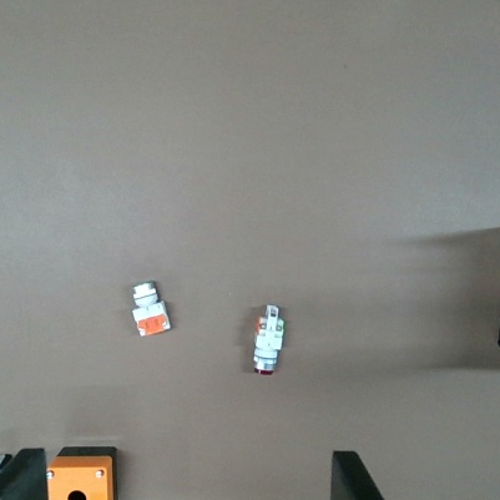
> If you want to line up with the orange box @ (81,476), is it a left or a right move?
left
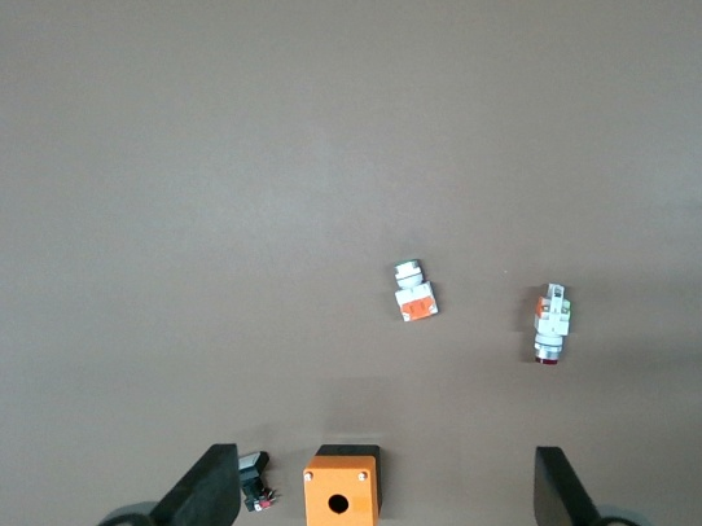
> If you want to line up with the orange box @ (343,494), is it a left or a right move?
left
